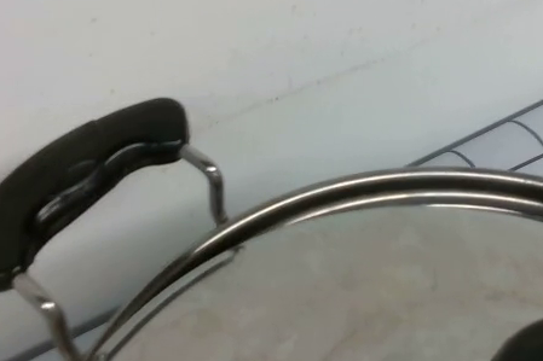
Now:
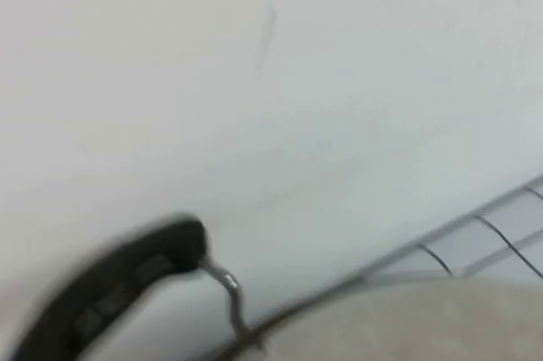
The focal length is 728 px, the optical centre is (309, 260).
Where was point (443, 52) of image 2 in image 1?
out of view
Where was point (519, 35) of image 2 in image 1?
out of view
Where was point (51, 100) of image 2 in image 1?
out of view
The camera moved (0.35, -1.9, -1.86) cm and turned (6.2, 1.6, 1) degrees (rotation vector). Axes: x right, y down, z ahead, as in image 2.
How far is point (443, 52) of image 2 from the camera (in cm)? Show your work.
Same point in image 1: out of view, so can't triangulate
Depth ≈ 38.3 cm
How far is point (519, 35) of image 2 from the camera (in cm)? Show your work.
Same point in image 1: out of view, so can't triangulate
Depth ≈ 41.2 cm
